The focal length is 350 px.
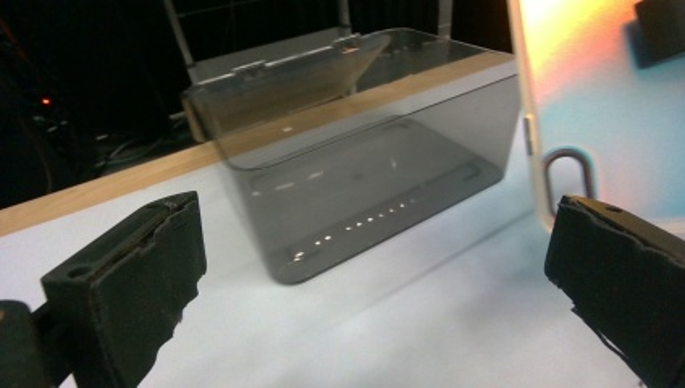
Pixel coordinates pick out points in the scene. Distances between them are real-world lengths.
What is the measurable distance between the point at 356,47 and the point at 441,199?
187 millimetres

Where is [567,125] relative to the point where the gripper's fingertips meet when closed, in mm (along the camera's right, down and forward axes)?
(86, -37, 34)

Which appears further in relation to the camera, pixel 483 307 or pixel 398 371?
pixel 483 307

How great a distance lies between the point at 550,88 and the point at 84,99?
1.947 m

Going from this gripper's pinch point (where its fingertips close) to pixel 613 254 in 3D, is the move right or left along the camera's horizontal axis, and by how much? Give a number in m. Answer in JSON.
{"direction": "right", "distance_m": 0.039}

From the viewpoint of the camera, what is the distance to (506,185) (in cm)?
30.4

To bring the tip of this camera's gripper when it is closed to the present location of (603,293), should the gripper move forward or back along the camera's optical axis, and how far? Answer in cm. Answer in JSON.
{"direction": "back", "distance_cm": 4.8}

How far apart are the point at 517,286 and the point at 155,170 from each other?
0.397 m

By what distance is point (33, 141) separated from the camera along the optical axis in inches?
43.22

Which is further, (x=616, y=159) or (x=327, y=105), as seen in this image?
(x=327, y=105)

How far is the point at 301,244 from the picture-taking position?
22.7cm

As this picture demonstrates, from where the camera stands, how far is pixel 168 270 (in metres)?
0.074

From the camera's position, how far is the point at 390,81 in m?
0.414

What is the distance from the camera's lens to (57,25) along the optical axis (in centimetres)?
139.9

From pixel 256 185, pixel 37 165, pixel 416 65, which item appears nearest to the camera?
pixel 256 185

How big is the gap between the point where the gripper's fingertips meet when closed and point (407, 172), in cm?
13.3

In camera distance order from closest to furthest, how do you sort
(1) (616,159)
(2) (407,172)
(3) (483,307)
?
(1) (616,159)
(3) (483,307)
(2) (407,172)

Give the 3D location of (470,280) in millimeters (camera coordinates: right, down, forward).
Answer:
(85, 57, 232)

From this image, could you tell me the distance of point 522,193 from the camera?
0.967 ft

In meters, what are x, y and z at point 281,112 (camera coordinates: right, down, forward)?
(-0.064, -0.087, 0.371)

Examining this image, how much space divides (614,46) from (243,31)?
1805 mm

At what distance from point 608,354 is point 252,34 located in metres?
1.843

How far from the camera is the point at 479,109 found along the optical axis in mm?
242

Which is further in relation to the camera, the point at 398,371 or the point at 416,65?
the point at 416,65

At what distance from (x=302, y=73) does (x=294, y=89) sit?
19 mm

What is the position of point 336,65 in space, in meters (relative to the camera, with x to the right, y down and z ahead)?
(-0.006, -0.133, 0.362)

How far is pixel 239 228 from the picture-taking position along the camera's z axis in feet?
0.974
